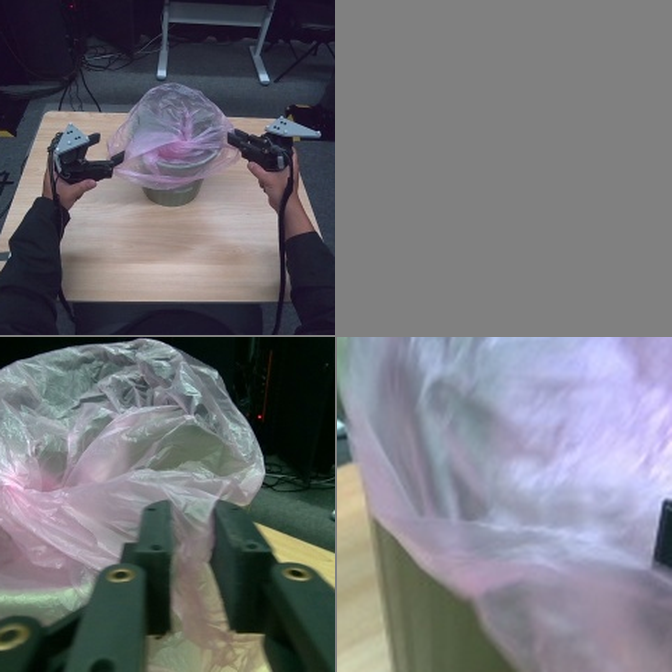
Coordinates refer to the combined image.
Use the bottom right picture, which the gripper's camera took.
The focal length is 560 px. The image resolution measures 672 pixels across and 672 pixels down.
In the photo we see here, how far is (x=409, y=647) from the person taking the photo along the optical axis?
9.16 inches

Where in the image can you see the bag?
[578,412]

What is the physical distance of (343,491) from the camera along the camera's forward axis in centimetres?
47.2

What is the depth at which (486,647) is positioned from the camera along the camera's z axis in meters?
0.197

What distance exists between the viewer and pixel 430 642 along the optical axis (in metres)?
0.215

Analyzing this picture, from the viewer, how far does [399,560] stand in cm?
20.5
